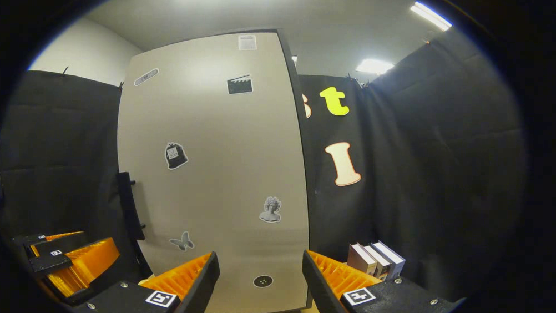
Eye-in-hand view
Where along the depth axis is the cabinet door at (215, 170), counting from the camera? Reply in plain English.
The cabinet door at (215, 170) sits about 294 millimeters away.
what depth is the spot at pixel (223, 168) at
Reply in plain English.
Close to 297 millimeters.
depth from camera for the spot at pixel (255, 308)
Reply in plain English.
It's about 287 millimeters away.
